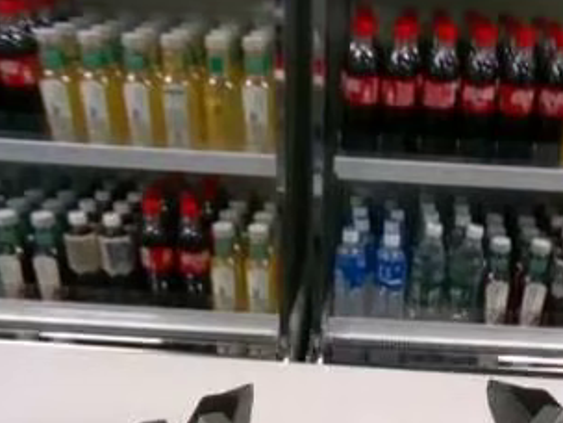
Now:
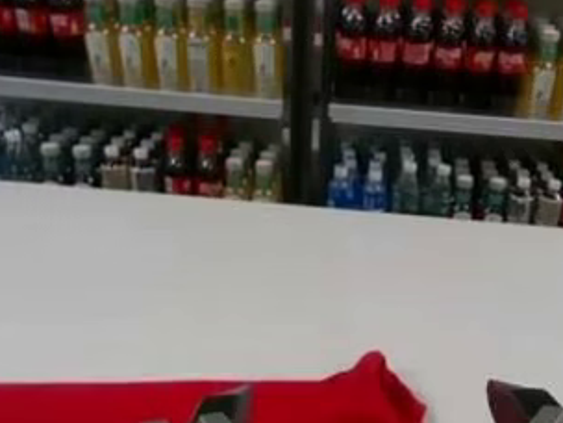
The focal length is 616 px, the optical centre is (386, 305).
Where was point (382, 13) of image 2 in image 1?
[397, 48]
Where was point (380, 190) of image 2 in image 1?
[398, 257]
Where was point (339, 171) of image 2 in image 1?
[349, 235]
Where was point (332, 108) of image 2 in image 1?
[338, 162]
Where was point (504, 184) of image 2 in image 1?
[549, 247]
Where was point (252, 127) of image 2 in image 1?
[247, 182]
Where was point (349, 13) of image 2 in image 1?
[356, 49]
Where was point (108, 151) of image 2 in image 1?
[73, 218]
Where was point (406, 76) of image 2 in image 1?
[428, 123]
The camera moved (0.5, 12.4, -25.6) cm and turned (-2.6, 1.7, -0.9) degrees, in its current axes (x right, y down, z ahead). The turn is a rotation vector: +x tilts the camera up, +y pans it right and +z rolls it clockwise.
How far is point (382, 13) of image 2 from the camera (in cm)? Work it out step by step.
Match in image 1: (397, 48)
Lens distortion: small
Without the rotation = (397, 48) rotated by (2.6, -1.7, 0.9) degrees = (383, 15)
Parallax in y = 15 - 13 = 2 px, too small to triangulate
Depth by eye ≈ 131.0 cm
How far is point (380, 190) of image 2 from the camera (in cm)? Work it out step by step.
Match in image 1: (398, 257)
Lens distortion: small
Without the rotation = (398, 257) rotated by (2.6, -1.7, 0.9) degrees = (381, 229)
Parallax in y = 229 - 190 = 39 px
Pixels from centre = 229 - 305 = -76 px
Depth = (focal length * move down - pixels from centre * move ahead) / parallax = (616 * 12.4 - (-76) * (-25.6)) / 39 = (7638.4 - 1945.6) / 39 = 5692.8 / 39 = 146.0 cm
